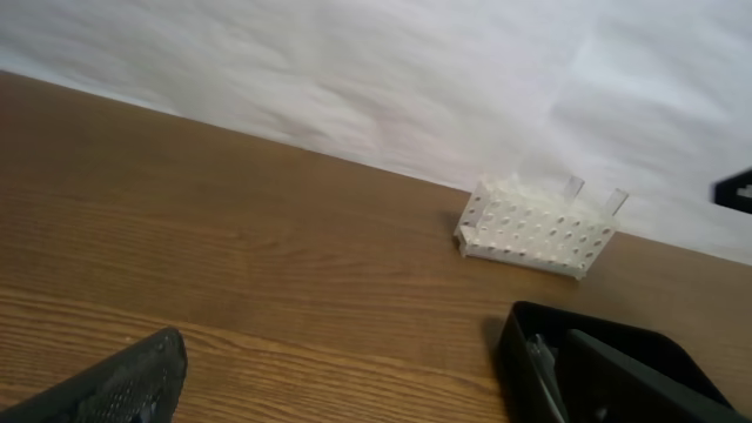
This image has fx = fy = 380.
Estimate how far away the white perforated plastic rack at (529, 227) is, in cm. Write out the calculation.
True size ≈ 18.6 cm
Edges: (467, 206), (611, 234)
Apparent size = √((611 - 467)² + (234 - 206)²) = 147 px
Depth = focal length × true size / apparent size = 380 × 18.6 / 147 = 48.1 cm
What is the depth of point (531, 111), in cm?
59.6
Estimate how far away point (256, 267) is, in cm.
36.6
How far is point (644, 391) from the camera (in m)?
0.067
